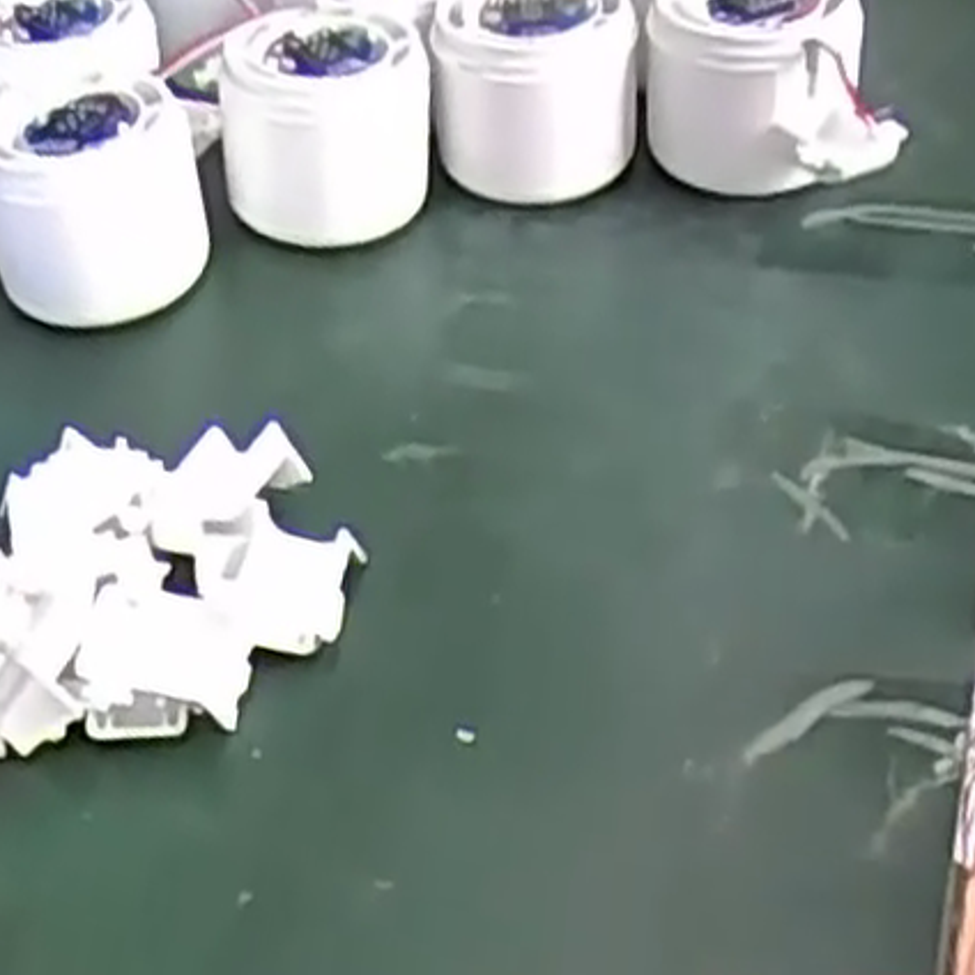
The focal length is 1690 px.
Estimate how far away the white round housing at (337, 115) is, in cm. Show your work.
Edges: (321, 9), (321, 250)
Physical span ~ 6.8 cm
Apparent span = 250 - 9 = 241 px
Distance = focal length * physical span / apparent span = 1690 * 6.8 / 241 = 47.7 cm
